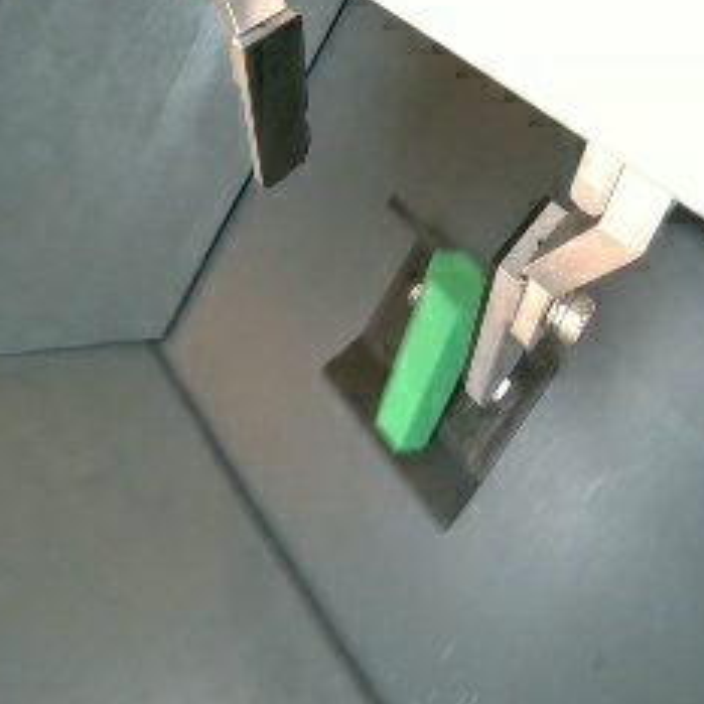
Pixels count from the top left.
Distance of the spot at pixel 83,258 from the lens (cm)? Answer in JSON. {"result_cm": 41.6}
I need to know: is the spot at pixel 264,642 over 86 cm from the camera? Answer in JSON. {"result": false}
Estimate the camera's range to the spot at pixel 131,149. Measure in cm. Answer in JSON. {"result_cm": 39.2}
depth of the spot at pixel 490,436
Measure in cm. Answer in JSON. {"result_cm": 32.2}
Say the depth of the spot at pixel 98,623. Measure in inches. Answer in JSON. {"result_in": 13.6}
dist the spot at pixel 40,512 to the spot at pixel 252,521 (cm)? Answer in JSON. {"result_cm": 16.7}
